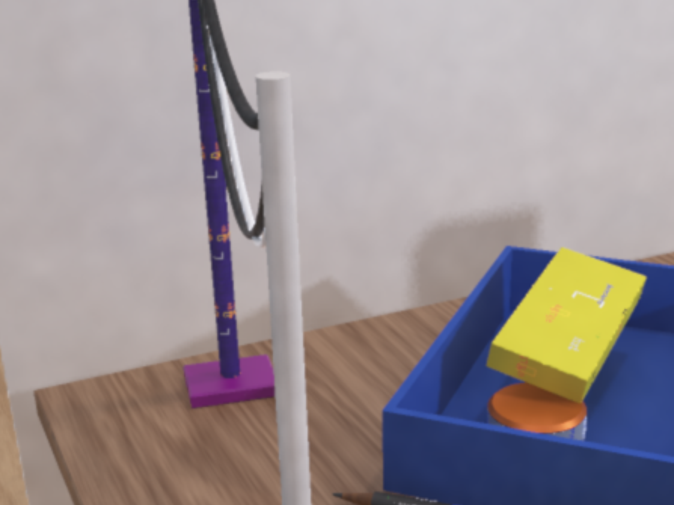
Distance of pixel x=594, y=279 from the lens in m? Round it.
1.04 m
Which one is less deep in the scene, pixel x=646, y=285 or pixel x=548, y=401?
Pixel x=548, y=401
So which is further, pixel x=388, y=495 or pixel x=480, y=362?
Pixel x=480, y=362
